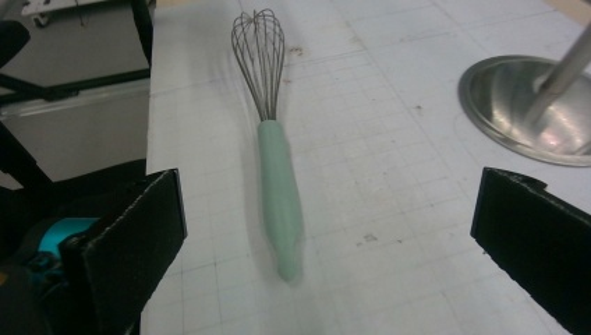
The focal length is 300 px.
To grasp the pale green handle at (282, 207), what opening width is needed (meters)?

Just about 0.028 m.

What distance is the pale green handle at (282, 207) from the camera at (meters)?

0.215 m.

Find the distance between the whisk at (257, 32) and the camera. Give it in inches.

About 15.1 in.

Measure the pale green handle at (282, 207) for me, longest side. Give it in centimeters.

It comes to about 12.5 cm.

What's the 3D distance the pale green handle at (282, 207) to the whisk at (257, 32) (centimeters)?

Estimated: 26.4 cm.

